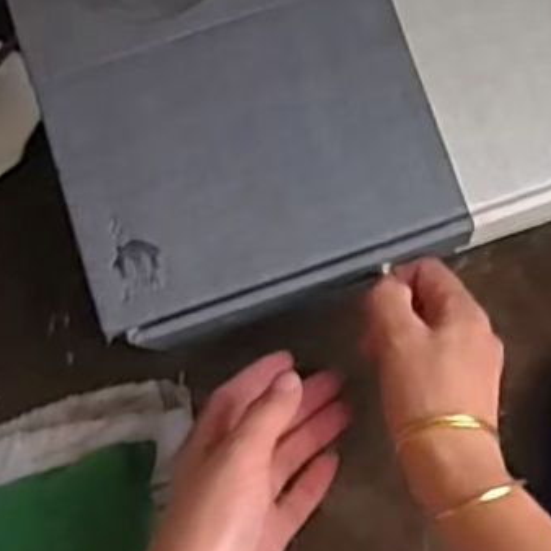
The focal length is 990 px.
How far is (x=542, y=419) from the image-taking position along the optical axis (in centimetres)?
55.1

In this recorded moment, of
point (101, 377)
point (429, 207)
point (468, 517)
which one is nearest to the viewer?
point (468, 517)

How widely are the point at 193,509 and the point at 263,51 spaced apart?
0.20 meters

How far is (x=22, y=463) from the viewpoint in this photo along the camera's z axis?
1.733 feet

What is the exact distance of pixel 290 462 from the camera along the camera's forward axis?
18.43 inches

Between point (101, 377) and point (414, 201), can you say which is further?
point (101, 377)

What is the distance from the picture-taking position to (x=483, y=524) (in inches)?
14.90

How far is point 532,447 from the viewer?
54.9 cm

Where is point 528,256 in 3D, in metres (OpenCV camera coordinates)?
(0.147, -0.011, 0.563)

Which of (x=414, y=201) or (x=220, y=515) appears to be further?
(x=414, y=201)

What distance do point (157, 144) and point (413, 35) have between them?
128 millimetres

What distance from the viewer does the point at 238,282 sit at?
448 mm

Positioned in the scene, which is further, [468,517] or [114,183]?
[114,183]

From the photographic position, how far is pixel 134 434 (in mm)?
519

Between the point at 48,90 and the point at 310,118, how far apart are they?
12.3 cm

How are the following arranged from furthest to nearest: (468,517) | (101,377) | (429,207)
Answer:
(101,377) → (429,207) → (468,517)

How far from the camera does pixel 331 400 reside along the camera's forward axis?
0.48m

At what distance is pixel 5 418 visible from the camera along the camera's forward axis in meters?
0.60

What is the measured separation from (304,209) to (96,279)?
99 mm

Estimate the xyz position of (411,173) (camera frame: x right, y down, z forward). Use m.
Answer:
(0.061, -0.046, 0.440)

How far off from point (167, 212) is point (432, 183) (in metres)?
0.12

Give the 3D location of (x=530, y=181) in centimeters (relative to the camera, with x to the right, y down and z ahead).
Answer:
(11.5, -4.2, 43.5)

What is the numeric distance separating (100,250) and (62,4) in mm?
117
